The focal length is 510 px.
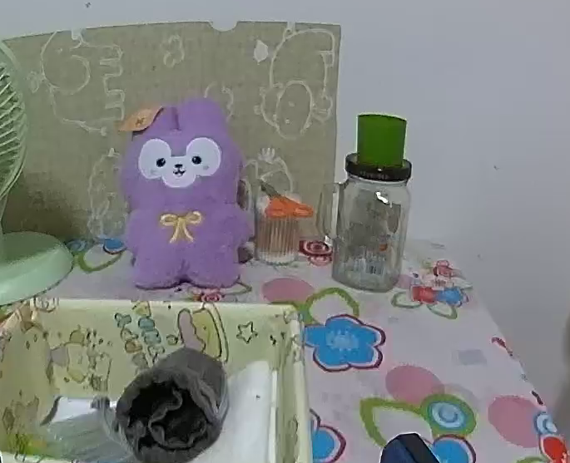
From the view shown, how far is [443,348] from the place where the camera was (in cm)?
47.0

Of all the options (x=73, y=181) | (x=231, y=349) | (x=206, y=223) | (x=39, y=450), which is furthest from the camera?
(x=73, y=181)

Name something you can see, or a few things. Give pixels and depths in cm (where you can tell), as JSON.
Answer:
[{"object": "green patterned board", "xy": [69, 79], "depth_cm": 58.6}, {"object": "clear plastic packet", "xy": [81, 432]}, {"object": "purple plush toy", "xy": [185, 208], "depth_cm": 53.4}, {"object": "green cap", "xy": [382, 140], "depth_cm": 51.4}, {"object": "grey sock roll", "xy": [173, 416], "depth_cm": 28.2}, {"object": "small cotton-swab container", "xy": [281, 229], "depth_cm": 59.8}]

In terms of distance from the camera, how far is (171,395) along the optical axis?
28.3cm

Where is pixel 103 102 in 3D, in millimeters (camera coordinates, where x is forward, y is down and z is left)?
(603, -167, 221)

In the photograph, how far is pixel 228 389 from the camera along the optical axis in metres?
0.313

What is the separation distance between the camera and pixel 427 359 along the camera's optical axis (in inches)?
17.86

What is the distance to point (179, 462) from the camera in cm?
27.5

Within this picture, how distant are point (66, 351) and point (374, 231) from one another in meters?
0.331

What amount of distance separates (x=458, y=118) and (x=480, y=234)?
17.0 cm

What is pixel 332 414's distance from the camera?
15.01 inches

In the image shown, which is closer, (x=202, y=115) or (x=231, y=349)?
(x=231, y=349)

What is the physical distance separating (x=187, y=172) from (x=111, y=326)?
24.7 cm

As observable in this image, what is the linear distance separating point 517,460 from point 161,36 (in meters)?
0.574

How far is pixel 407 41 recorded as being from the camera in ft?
1.975

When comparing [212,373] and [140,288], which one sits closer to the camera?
[212,373]

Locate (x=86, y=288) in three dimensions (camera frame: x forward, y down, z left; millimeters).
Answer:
(543, 63, 222)

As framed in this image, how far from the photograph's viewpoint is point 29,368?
0.314 meters
